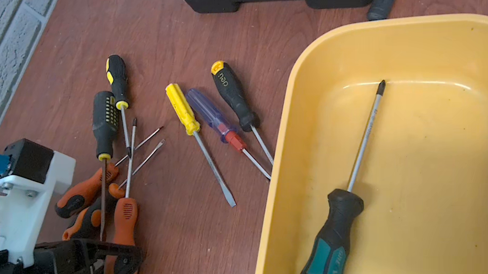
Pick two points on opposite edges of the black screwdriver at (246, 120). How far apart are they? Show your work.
Physical size ≈ 12.2 cm
Edge pixels: (215, 62), (267, 157)
Apparent size = √((267 - 215)² + (157 - 62)²) = 108 px
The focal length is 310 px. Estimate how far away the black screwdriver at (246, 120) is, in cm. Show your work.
Depth = focal length × physical size / apparent size = 310 × 12.2 / 108 = 35.0 cm
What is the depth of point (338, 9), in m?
0.342
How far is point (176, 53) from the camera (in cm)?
41.6
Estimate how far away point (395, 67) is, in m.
0.266
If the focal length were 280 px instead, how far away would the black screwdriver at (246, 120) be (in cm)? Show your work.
Depth = focal length × physical size / apparent size = 280 × 12.2 / 108 = 31.6 cm
